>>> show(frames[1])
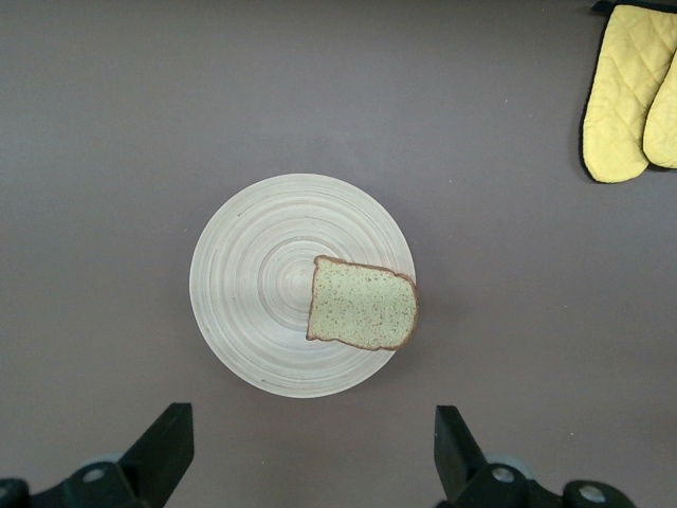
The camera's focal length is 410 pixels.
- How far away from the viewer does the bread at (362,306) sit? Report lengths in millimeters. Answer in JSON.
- {"result_mm": 538}
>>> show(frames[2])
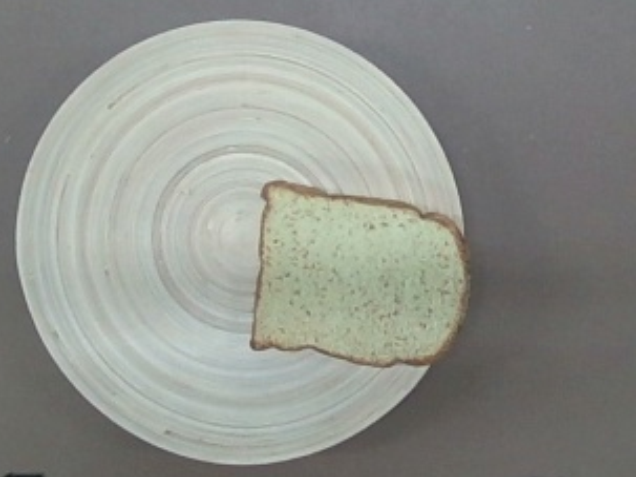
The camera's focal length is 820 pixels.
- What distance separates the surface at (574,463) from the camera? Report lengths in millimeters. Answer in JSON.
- {"result_mm": 606}
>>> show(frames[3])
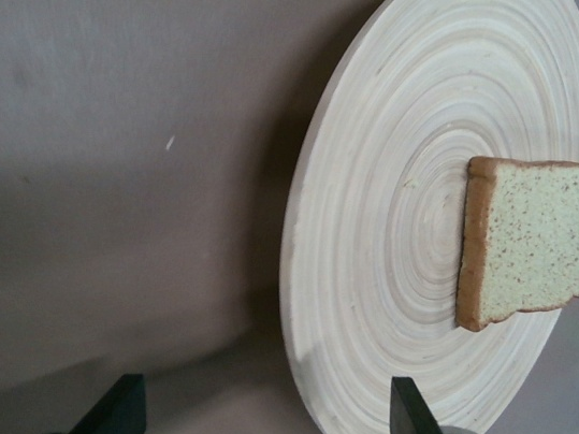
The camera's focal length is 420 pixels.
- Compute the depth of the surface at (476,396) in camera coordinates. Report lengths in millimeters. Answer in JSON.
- {"result_mm": 307}
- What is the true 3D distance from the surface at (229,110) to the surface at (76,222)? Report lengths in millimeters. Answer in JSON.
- {"result_mm": 76}
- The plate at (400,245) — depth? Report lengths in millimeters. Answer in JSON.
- {"result_mm": 228}
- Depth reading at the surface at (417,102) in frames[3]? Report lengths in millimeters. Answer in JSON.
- {"result_mm": 207}
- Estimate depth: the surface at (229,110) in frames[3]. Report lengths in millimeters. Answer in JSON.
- {"result_mm": 179}
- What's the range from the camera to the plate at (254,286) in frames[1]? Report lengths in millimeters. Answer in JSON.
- {"result_mm": 565}
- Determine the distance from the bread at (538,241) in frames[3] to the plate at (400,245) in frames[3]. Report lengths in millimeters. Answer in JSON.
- {"result_mm": 117}
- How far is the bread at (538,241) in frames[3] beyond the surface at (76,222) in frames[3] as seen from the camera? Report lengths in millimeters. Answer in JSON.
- {"result_mm": 122}
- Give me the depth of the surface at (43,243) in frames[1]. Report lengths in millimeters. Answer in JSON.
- {"result_mm": 576}
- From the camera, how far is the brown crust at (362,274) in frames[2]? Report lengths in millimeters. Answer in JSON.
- {"result_mm": 540}
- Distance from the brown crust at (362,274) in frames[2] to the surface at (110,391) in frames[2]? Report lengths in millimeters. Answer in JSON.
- {"result_mm": 197}
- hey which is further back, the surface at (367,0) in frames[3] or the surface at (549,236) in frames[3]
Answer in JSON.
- {"result": "surface at (549,236) in frames[3]"}
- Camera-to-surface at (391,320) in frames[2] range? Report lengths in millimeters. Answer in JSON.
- {"result_mm": 541}
